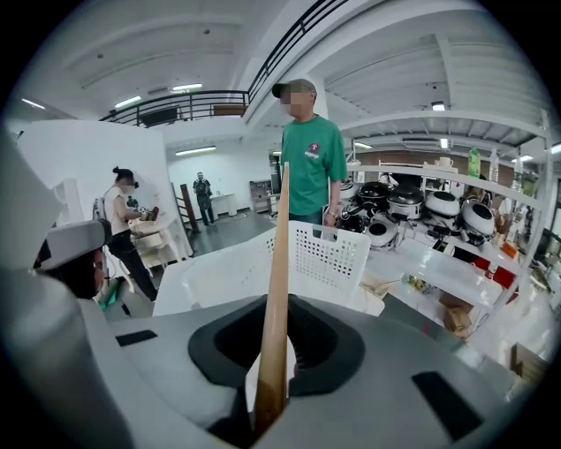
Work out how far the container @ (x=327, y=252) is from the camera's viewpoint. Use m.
0.37 m

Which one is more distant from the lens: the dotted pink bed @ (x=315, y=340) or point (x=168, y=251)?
no dotted pink bed visible

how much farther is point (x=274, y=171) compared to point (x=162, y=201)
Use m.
3.24 m

